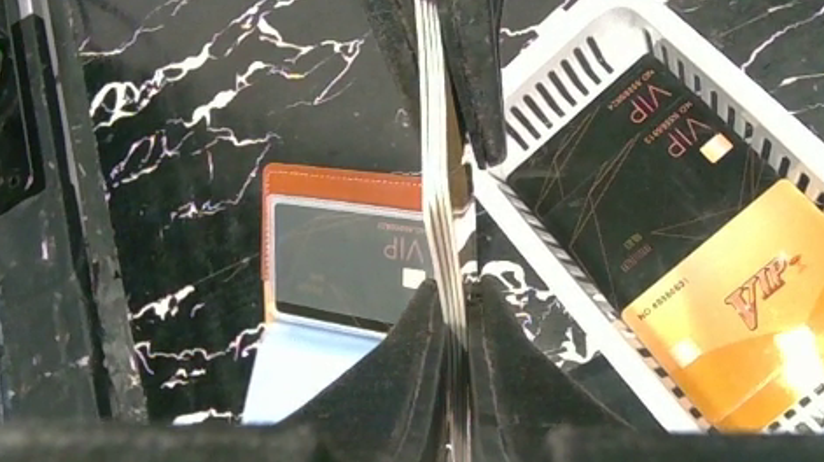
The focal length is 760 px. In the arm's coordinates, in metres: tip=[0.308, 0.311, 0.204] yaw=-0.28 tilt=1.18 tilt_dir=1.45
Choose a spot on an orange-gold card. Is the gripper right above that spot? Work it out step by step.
Orange-gold card: pixel (777, 300)
Spot straight below the gripper: (613, 352)
Offset right in the picture: about 0.066 m
Offset up in the picture: about 0.016 m
Picture right, in the arm's axes = (cos(yaw), sin(yaw)) = (cos(-0.28), sin(-0.28)) = (0.961, -0.276)
Picture up, in the arm's axes = (-sin(yaw), cos(yaw)) = (0.276, 0.961)
Move = offset right * picture right + offset up * picture up = 0.066 * (0.961, -0.276) + 0.016 * (0.276, 0.961) = (0.068, -0.003) m
Target = tip + move = (0.308, 0.311) + (0.068, -0.003) = (0.376, 0.308) m
Distance to move = sqrt(0.068^2 + (-0.003)^2) = 0.068 m
Lined up (within 0.02 m)? 0.068 >= 0.02, so no
